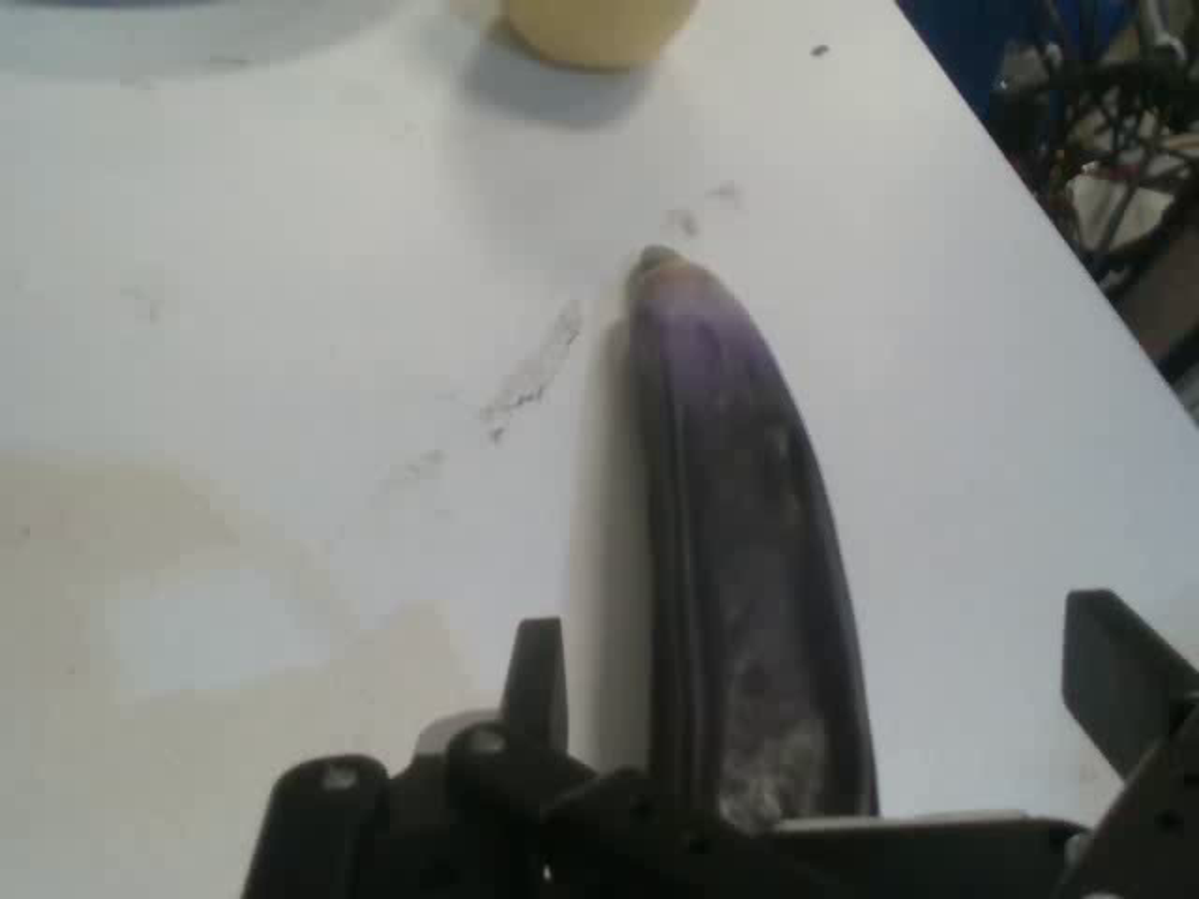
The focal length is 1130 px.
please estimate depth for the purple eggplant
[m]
Approximately 0.204 m.

